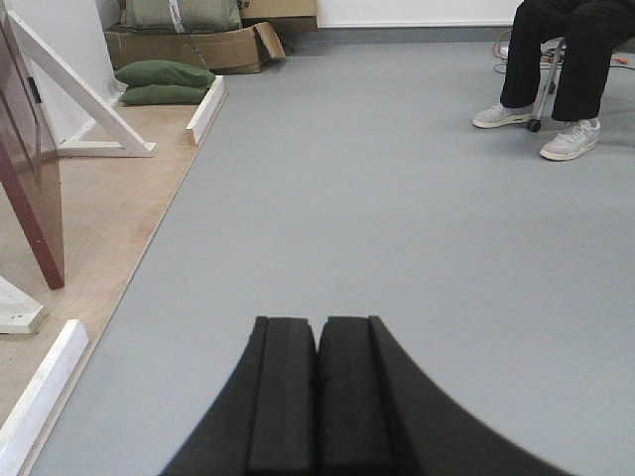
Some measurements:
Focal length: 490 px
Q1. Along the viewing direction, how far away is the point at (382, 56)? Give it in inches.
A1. 123.7 in

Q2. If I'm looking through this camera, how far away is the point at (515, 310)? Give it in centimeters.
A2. 134.6 cm

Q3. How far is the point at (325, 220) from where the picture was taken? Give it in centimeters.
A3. 171.7 cm

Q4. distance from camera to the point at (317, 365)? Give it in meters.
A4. 0.124 m

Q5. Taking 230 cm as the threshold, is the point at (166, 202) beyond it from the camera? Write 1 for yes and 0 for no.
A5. 0

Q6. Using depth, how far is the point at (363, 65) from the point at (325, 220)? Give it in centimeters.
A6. 162.5 cm

